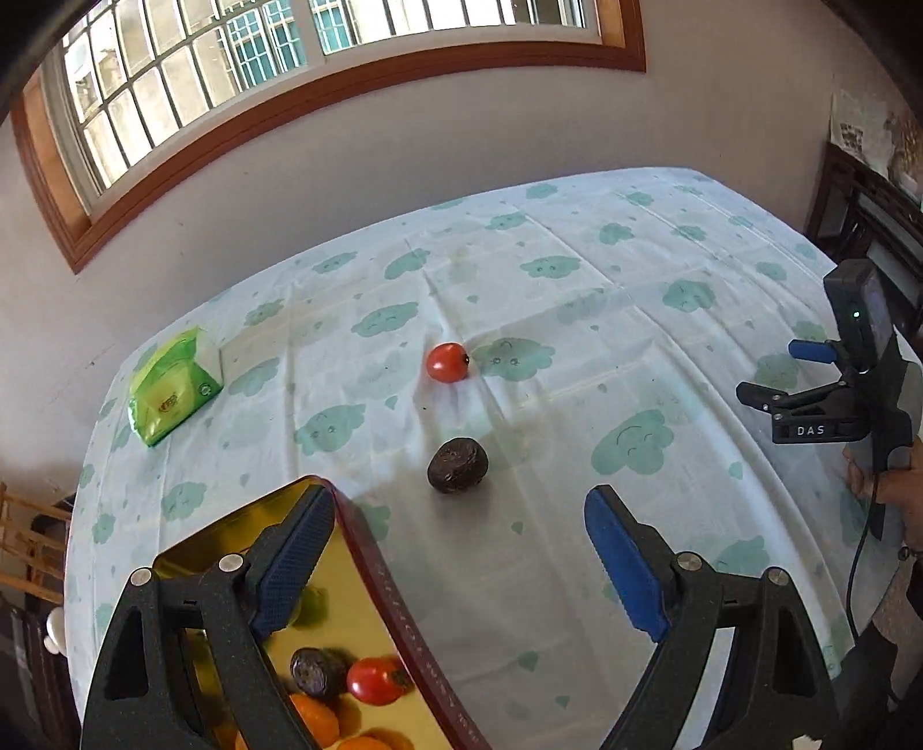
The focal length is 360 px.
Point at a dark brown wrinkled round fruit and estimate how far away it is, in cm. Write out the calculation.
Location: (460, 464)
Edge pixels: (428, 479), (484, 451)
Apparent size = sqrt((484 - 428)^2 + (479 - 451)^2) = 63 px
Actual size: about 4.0 cm
Depth = focal length * actual size / apparent size = 360 * 4.0 / 63 = 22.9 cm
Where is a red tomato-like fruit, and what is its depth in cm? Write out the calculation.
Location: (447, 363)
Edge pixels: (426, 362), (468, 362)
Apparent size = 468 - 426 = 42 px
Actual size: about 3.4 cm
Depth = focal length * actual size / apparent size = 360 * 3.4 / 42 = 29.1 cm
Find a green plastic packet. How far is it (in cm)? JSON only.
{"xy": [180, 378], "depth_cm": 30.1}
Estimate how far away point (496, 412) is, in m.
0.26
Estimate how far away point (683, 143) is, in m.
0.71
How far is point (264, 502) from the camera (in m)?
0.19
